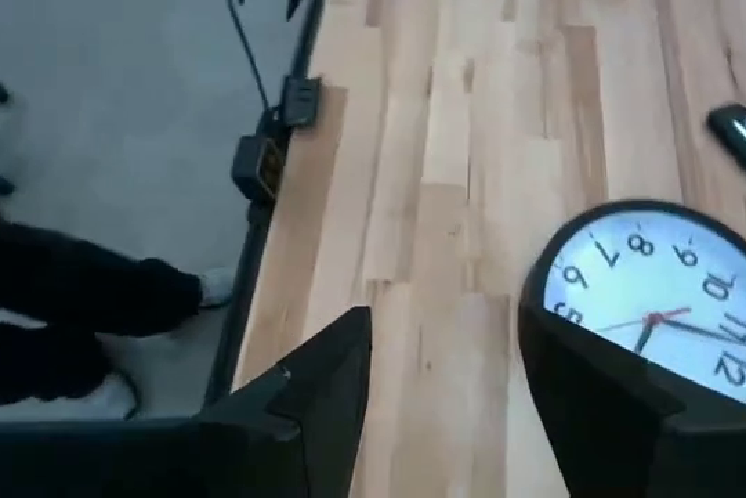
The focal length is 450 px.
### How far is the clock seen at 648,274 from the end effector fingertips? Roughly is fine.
13 inches

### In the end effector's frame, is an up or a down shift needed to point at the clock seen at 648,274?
down

